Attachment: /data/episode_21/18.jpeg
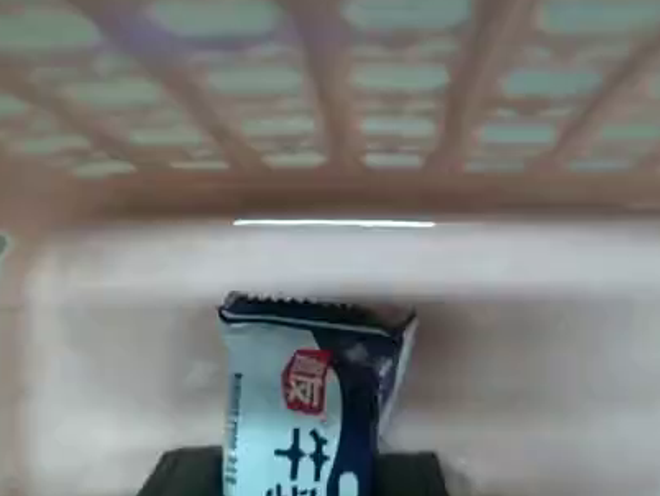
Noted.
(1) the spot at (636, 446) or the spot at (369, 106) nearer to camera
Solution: The spot at (369, 106).
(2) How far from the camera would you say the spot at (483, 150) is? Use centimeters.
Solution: 13.0cm.
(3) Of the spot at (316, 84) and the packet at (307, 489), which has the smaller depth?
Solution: The spot at (316, 84).
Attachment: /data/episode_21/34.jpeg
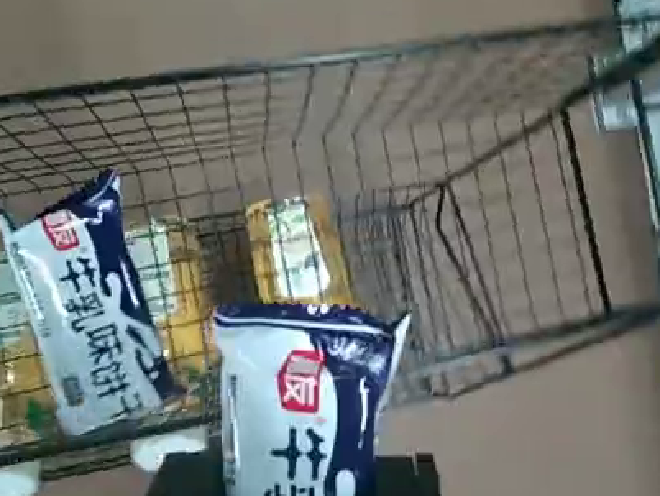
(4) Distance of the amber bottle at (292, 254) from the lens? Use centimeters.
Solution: 40.5cm.
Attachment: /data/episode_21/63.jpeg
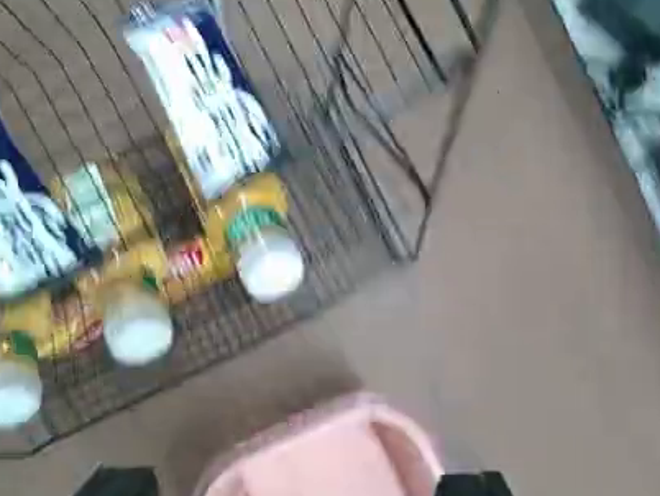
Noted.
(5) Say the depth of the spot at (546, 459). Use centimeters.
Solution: 66.5cm.
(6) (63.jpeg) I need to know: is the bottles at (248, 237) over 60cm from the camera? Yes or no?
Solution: No.
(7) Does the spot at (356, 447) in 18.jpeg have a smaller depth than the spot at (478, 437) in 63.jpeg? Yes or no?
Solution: Yes.
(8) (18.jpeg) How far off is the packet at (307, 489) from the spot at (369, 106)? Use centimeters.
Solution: 9.0cm.
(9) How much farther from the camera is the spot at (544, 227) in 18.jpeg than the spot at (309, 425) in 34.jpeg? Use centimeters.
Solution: 4.8cm.
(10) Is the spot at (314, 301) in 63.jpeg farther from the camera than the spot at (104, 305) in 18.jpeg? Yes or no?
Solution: Yes.
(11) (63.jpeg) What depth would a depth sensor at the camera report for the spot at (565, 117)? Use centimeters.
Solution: 68.9cm.
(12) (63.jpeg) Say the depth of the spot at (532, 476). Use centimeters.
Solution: 66.2cm.
